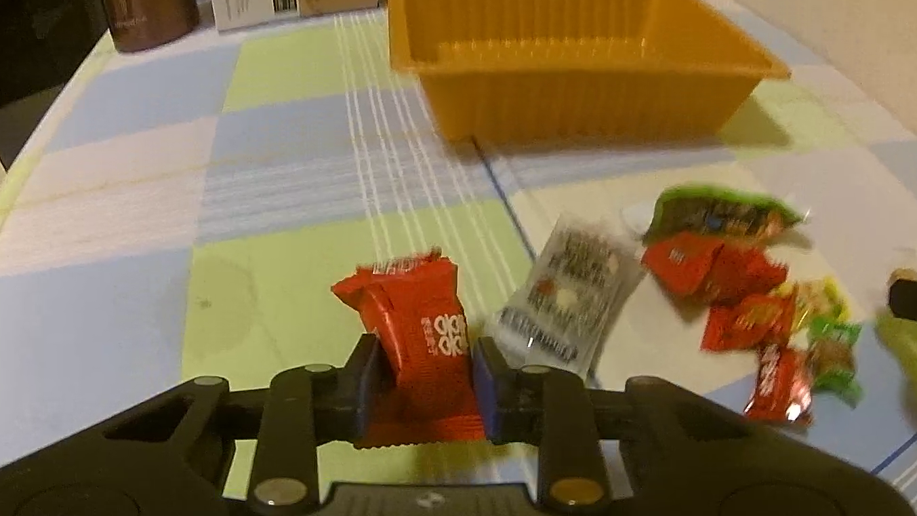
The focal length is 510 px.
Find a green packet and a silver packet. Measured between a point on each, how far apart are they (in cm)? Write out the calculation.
Green packet: at (714, 215), depth ≈ 23.2 cm
Silver packet: at (568, 297), depth ≈ 20.3 cm
Difference across the image ≈ 9.6 cm
Depth difference = 23.2 − 20.3 = 2.9 cm
Straight-line distance = √(difference across the image² + depth difference²) = √(9.6² + 2.9²) = 10.0 cm
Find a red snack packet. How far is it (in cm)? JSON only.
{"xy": [423, 338], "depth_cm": 14.7}
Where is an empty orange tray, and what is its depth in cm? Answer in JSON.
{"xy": [579, 66], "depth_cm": 26.4}
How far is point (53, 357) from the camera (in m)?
0.201
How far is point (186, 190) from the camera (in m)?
0.296
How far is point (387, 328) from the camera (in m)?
0.148
